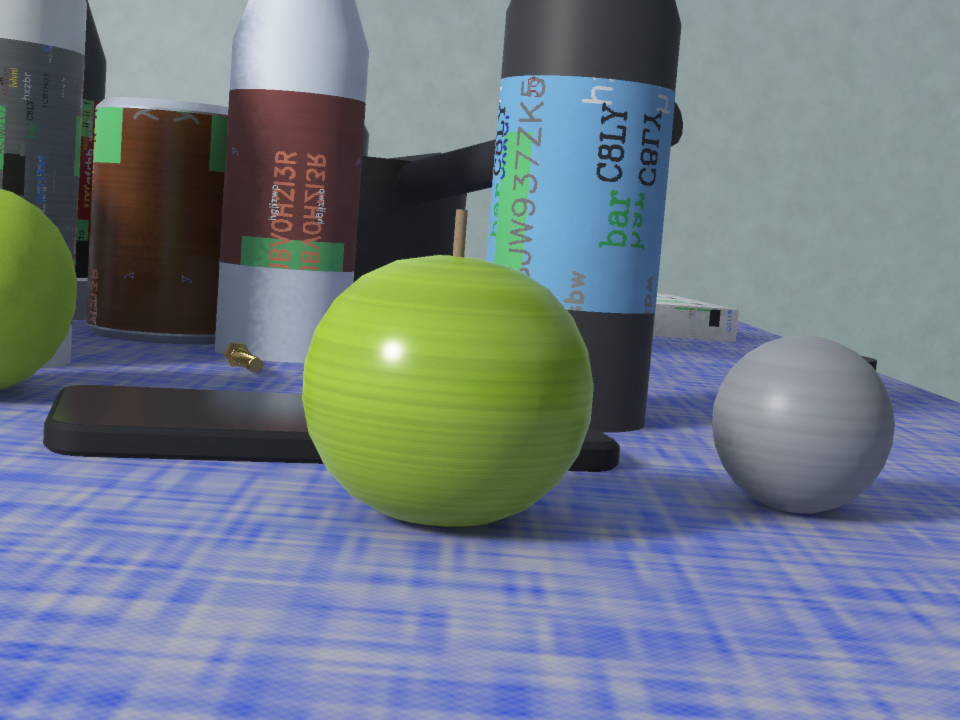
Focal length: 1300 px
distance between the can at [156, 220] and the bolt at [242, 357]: 109 mm.
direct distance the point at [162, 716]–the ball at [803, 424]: 183 mm.
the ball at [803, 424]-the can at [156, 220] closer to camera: The ball.
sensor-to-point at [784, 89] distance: 3940 mm.
